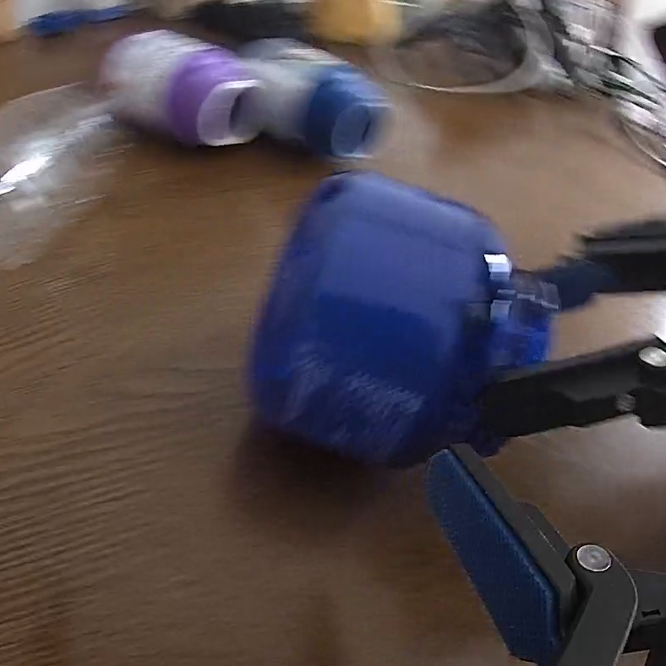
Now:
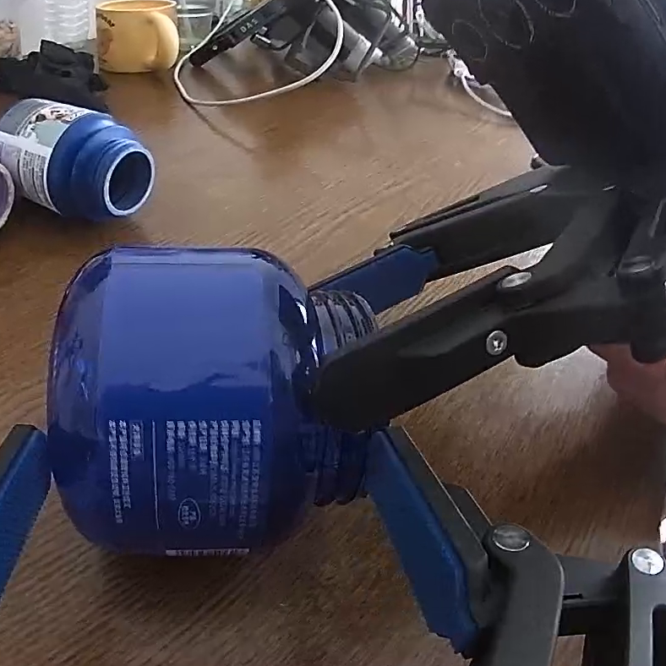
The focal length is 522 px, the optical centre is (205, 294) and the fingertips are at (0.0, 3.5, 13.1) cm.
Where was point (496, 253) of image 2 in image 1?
[665, 286]
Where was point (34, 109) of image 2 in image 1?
[276, 48]
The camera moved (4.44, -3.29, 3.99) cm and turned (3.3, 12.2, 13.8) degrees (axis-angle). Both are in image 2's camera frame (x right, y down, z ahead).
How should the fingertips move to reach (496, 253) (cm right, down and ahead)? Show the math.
Match in image 1: (665, 286)
Lens distortion: too large to triangulate
Depth by eye ≈ 16.0 cm
Right of the camera ≈ 10.1 cm
Down from the camera ≈ -1.4 cm
From the fingertips = (right, down, depth) - fingertips = (10.1, -1.4, 16.0) - (0.0, 3.5, 13.1) = (10.1, -4.9, 2.9) cm
Would closing now pinch that exact spot? no
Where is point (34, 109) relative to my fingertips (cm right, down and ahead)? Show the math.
Match in image 1: (276, 48)
Lens distortion: too large to triangulate
Depth by eye ≈ 27.8 cm
Right of the camera ≈ -9.9 cm
Down from the camera ≈ -10.8 cm
From the fingertips = (right, down, depth) - fingertips = (-9.9, -10.8, 27.8) - (0.0, 3.5, 13.1) = (-9.9, -14.3, 14.7) cm
Would closing now pinch that exact spot? no
